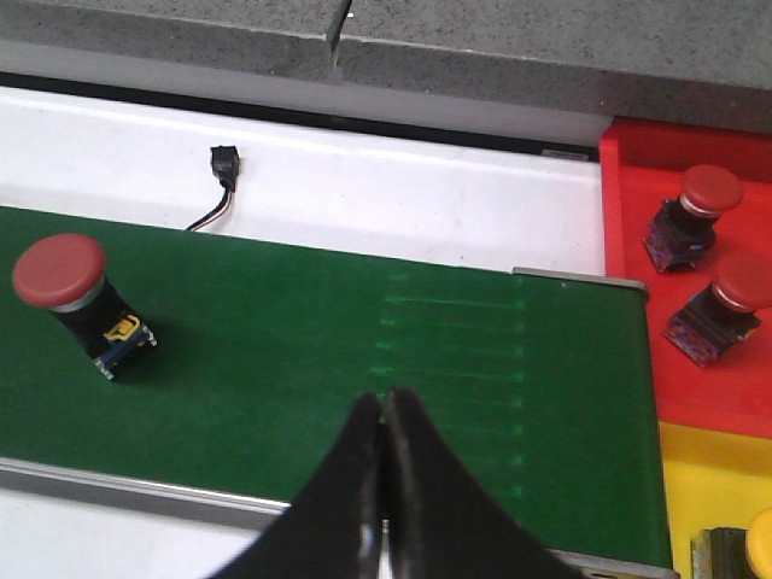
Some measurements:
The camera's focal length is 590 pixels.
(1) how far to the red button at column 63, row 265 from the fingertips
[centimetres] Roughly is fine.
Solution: 20
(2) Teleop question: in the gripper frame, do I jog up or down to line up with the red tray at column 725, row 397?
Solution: down
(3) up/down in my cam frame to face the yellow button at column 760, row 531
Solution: down
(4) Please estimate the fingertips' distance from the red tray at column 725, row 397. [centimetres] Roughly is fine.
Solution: 33
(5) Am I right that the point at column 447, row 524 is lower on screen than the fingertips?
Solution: yes
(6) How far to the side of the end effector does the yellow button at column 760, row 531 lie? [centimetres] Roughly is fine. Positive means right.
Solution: 16
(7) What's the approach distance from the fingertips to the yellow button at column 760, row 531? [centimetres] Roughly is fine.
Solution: 11
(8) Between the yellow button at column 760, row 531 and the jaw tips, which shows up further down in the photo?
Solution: the yellow button at column 760, row 531
